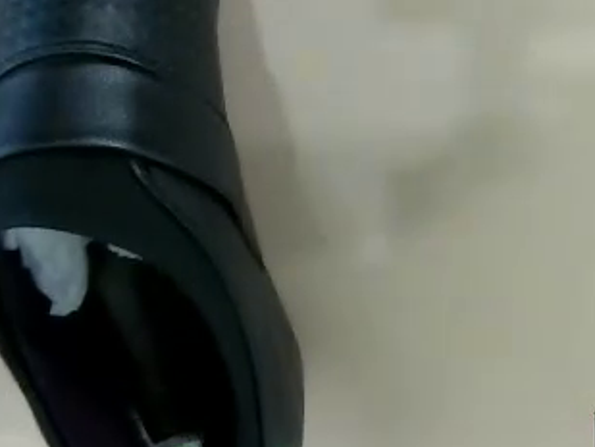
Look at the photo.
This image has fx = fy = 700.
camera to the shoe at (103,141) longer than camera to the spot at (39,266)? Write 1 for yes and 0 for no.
0
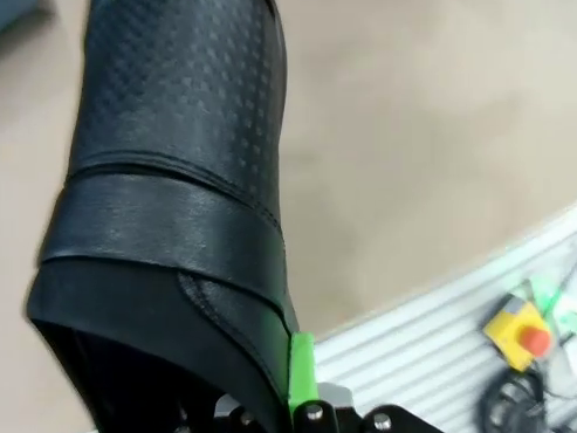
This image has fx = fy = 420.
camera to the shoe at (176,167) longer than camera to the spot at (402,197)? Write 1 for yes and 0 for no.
0
